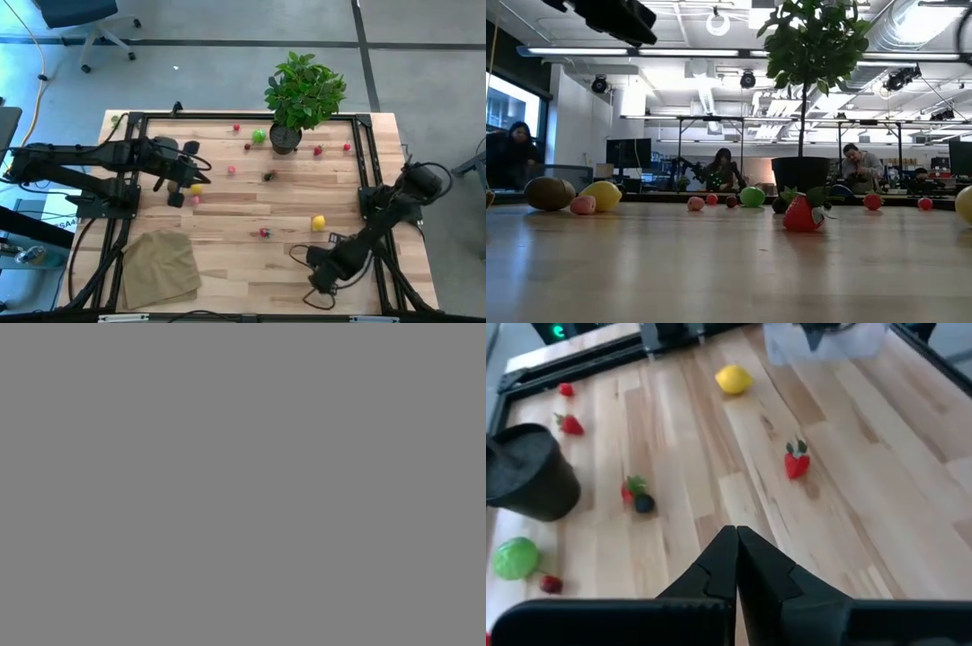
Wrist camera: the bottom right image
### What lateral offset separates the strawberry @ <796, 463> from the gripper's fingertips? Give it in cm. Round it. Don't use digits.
Nine centimetres right.

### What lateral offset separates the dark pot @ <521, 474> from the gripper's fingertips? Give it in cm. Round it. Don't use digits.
Twenty-five centimetres left.

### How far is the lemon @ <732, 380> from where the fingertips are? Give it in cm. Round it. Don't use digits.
Thirty-nine centimetres.

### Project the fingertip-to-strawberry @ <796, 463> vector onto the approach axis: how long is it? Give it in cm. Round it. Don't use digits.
Twenty-five centimetres.

